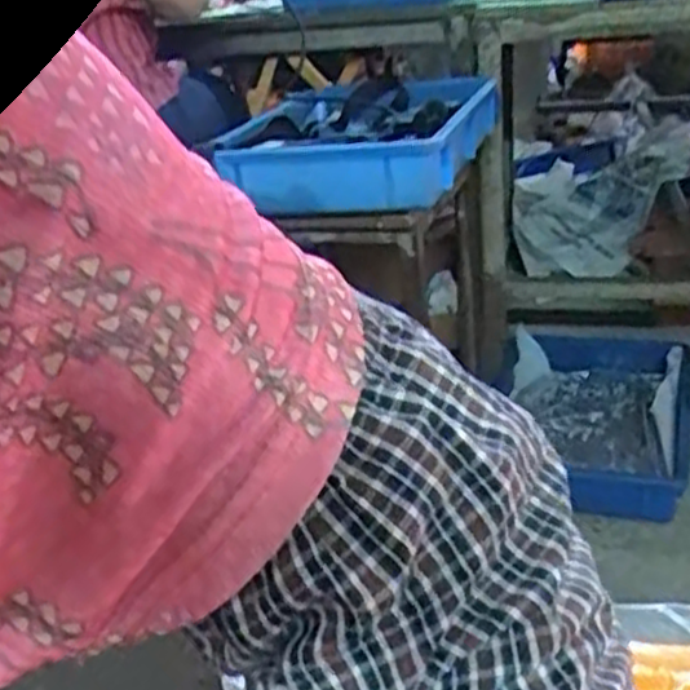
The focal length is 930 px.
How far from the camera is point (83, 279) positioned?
183 millimetres

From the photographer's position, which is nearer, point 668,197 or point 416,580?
point 416,580

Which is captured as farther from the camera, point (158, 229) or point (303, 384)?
point (303, 384)

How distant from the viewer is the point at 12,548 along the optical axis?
0.653 ft

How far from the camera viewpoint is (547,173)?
7.752ft

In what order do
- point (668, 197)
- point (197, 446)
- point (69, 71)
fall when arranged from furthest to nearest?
point (668, 197) > point (197, 446) > point (69, 71)

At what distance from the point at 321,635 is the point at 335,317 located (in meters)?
0.080

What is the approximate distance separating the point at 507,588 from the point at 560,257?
177.4 cm

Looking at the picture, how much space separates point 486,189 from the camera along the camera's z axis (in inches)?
57.65

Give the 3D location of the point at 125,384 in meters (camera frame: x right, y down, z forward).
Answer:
(-0.047, 0.008, 0.196)

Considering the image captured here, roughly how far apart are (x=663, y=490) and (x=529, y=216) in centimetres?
100.0

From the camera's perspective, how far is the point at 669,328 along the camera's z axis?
159.1 cm

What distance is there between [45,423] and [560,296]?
1.358 metres

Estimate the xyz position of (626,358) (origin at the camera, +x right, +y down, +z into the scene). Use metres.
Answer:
(0.458, 0.022, 1.524)

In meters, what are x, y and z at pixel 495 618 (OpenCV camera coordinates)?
(0.039, 0.071, 0.244)

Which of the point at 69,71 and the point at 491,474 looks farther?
the point at 491,474

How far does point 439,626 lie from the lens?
238mm

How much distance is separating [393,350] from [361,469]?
3.6 centimetres

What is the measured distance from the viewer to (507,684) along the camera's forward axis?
249 millimetres

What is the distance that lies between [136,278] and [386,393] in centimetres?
7.7

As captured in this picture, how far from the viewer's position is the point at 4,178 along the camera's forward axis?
170 millimetres

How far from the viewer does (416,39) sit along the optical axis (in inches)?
54.85

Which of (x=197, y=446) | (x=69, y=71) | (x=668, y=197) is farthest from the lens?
(x=668, y=197)
